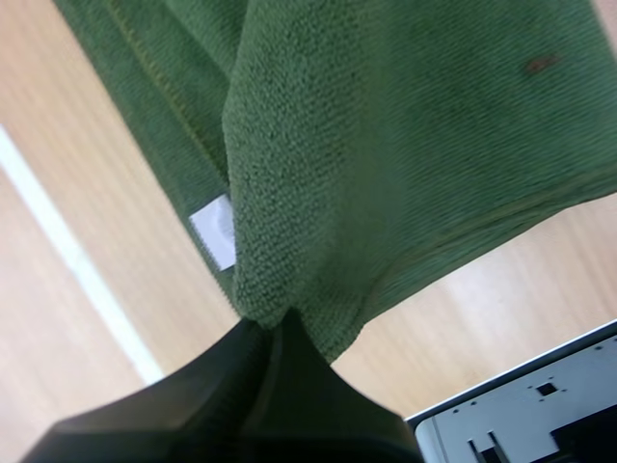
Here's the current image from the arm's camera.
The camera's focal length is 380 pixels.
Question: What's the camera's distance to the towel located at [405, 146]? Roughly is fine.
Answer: Its depth is about 16 centimeters.

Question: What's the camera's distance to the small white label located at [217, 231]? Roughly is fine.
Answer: Its depth is about 19 centimeters.

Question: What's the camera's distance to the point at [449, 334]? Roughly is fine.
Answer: Its depth is about 19 centimeters.

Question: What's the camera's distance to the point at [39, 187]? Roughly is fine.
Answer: Its depth is about 20 centimeters.

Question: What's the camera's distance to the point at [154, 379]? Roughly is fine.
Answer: Its depth is about 21 centimeters.

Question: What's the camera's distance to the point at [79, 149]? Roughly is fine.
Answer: Its depth is about 19 centimeters.

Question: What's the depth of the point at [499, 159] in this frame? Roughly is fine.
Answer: Roughly 17 centimeters.

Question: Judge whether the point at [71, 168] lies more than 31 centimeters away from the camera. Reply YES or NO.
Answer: NO

